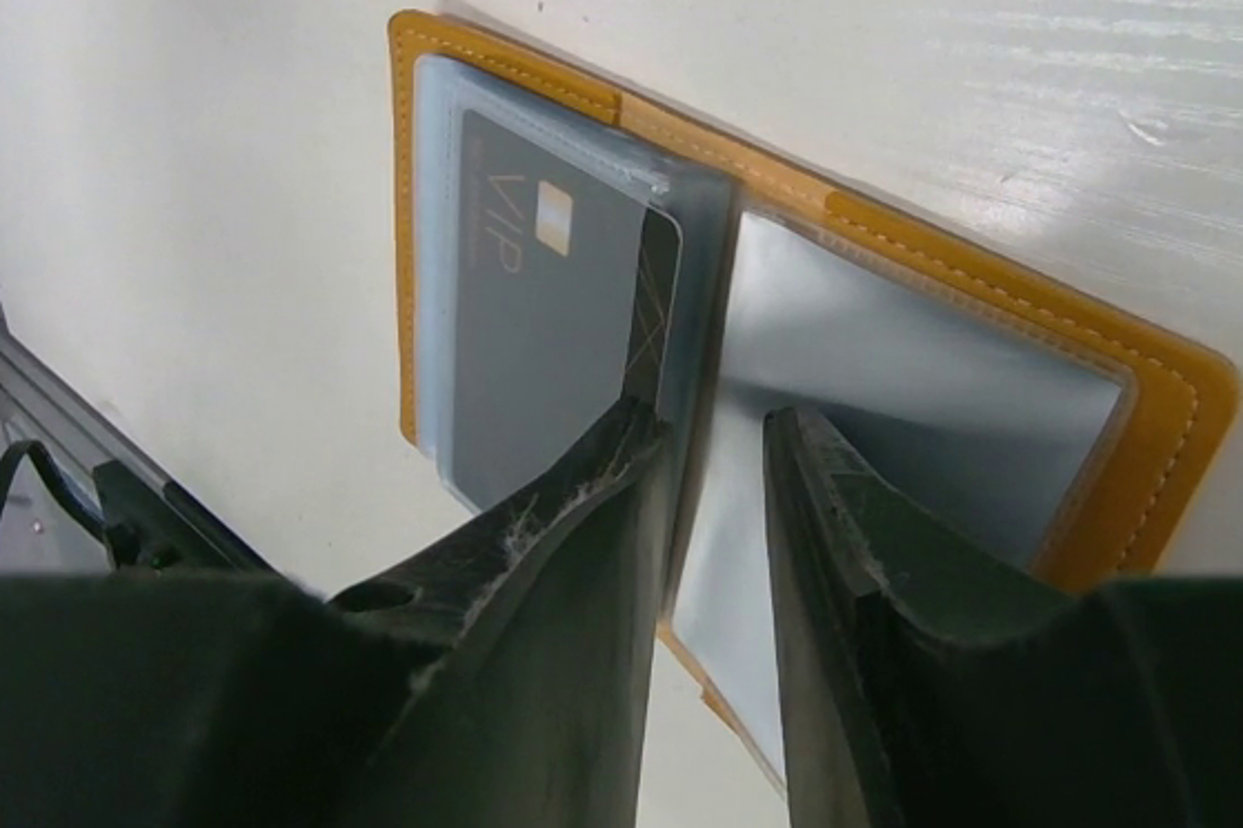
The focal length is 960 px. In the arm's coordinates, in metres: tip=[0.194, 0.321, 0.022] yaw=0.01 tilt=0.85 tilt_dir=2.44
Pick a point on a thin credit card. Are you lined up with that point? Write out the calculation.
Thin credit card: pixel (565, 245)
Spot straight below the gripper: (751, 407)
Offset right in the image ≈ -0.035 m
Offset up in the image ≈ 0.022 m
Image right, in the arm's axes = (cos(yaw), sin(yaw)) = (cos(0.01), sin(0.01)) = (1.000, 0.010)
Image up, in the arm's axes = (-sin(yaw), cos(yaw)) = (-0.010, 1.000)
Move = offset right × image right + offset up × image up = -0.035 × (1.000, 0.010) + 0.022 × (-0.010, 1.000) = (-0.035, 0.022) m
Goal = tip + move = (0.194, 0.321) + (-0.035, 0.022) = (0.159, 0.343) m
Length of the move = √((-0.035)² + 0.022²) = 0.041 m
Lined up (within 0.02 m)? 0.041 ≥ 0.02, so no
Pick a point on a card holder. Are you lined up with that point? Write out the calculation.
Card holder: pixel (1019, 399)
Spot straight below the gripper: (751, 407)
Offset right in the image ≈ 0.043 m
Offset up in the image ≈ 0.015 m
Image right, in the arm's axes = (cos(yaw), sin(yaw)) = (cos(0.01), sin(0.01)) = (1.000, 0.010)
Image up, in the arm's axes = (-sin(yaw), cos(yaw)) = (-0.010, 1.000)
Move = offset right × image right + offset up × image up = 0.043 × (1.000, 0.010) + 0.015 × (-0.010, 1.000) = (0.043, 0.015) m
Goal = tip + move = (0.194, 0.321) + (0.043, 0.015) = (0.237, 0.336) m
Length of the move = √(0.043² + 0.015²) = 0.046 m
Lined up (within 0.02 m)? 0.046 ≥ 0.02, so no
